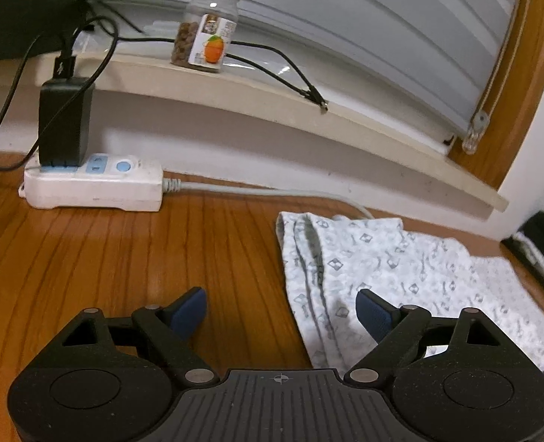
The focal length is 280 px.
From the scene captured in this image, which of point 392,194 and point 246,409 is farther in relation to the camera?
point 392,194

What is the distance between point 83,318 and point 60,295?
75 millimetres

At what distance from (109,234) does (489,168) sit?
22.86 inches

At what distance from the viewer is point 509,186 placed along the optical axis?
0.466 meters

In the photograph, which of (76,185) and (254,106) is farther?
(254,106)

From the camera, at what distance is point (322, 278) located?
185 millimetres

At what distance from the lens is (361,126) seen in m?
0.264

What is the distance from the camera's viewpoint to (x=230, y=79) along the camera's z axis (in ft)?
0.691

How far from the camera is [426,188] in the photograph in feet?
1.304

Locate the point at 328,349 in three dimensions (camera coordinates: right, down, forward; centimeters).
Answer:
(3.4, 7.7, 15.4)

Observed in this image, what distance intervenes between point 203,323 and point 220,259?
5.8cm

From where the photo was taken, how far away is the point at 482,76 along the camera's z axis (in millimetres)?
368

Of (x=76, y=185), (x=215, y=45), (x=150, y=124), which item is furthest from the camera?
(x=150, y=124)

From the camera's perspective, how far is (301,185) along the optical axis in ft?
1.105

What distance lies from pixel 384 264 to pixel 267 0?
306 millimetres

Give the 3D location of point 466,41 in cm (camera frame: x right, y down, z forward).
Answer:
(32.8, -31.1, 32.2)

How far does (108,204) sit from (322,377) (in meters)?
0.202

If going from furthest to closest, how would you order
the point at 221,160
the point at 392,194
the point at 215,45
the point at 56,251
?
1. the point at 392,194
2. the point at 221,160
3. the point at 215,45
4. the point at 56,251

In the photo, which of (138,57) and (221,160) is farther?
(221,160)

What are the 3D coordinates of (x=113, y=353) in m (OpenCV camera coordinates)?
(-0.044, 0.036, 0.063)

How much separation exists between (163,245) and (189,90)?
125 millimetres

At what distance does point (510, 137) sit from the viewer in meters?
0.367

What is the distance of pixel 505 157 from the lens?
39.1cm
